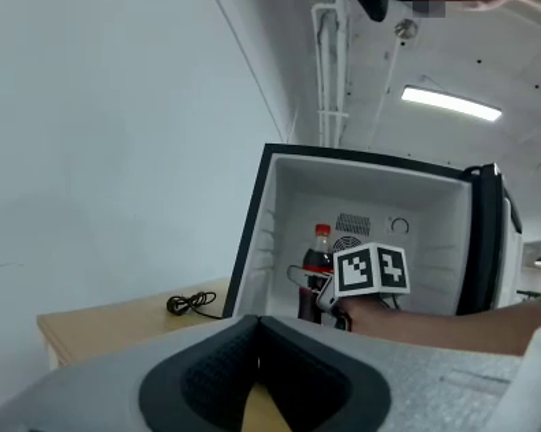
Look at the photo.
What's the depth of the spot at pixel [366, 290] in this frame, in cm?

Looks like 23.8cm.

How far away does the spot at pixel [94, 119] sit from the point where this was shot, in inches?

Close to 17.8in.

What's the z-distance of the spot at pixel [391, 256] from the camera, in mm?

Roughly 253mm.

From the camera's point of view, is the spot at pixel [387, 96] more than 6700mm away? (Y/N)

N.

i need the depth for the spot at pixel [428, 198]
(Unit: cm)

38.8cm from the camera.

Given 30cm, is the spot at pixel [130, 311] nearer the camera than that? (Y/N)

N.

